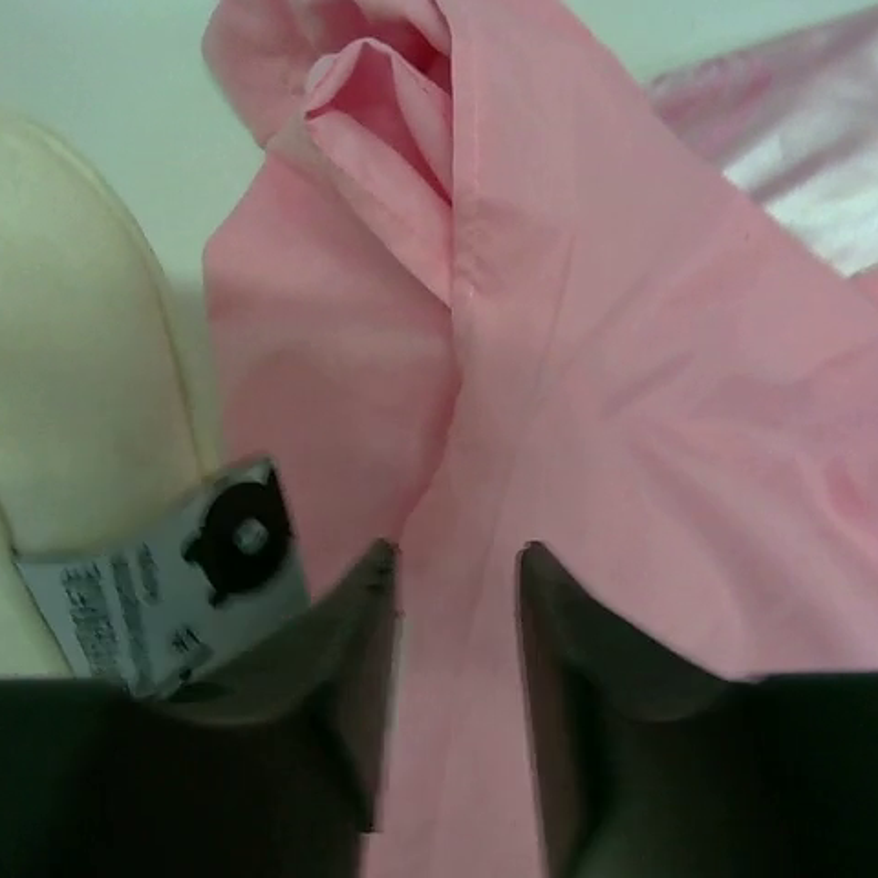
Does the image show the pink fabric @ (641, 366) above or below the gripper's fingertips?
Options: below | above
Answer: above
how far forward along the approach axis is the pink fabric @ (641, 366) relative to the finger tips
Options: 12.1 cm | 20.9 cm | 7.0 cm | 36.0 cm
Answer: 12.1 cm
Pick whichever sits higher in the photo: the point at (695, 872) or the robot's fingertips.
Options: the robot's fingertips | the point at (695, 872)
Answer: the robot's fingertips
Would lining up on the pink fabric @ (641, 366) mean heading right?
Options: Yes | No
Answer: Yes
